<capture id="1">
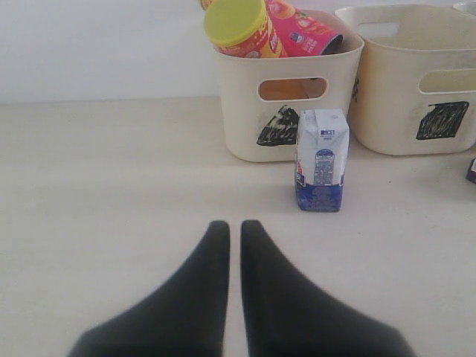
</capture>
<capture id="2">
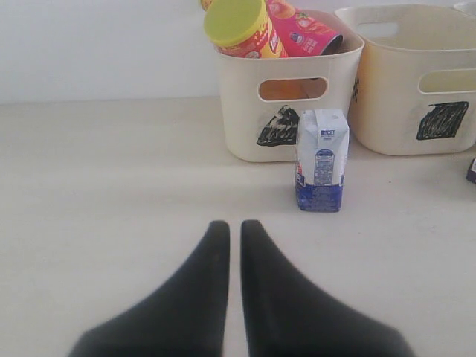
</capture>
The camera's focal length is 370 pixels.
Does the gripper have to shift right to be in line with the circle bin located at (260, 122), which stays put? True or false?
True.
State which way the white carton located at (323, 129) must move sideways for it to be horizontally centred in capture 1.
Left.
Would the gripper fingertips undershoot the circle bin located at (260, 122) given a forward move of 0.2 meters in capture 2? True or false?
True.
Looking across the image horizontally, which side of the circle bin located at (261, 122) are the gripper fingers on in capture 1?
Left.
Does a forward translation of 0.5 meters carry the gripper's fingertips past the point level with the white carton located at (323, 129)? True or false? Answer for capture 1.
True.
